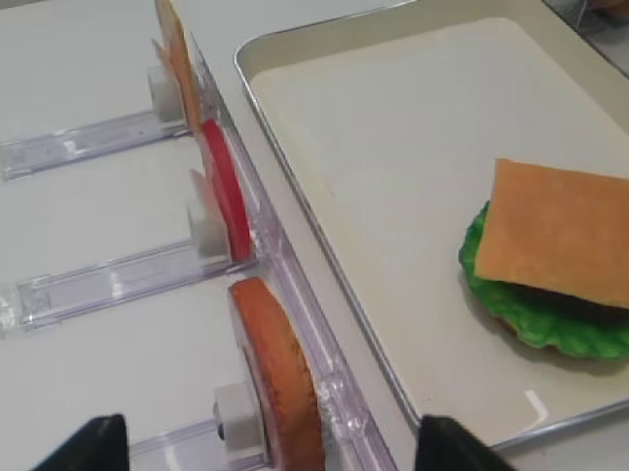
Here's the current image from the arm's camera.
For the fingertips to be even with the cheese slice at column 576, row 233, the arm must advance 23 centimetres.
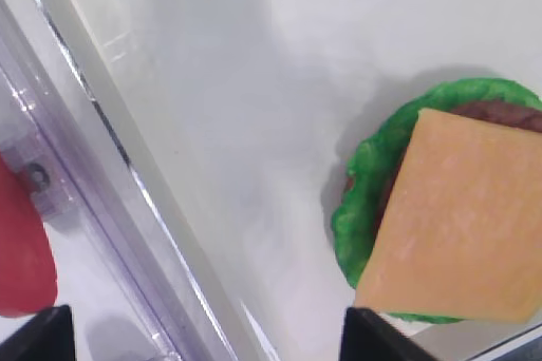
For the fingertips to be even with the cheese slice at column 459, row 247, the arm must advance 9 centimetres.
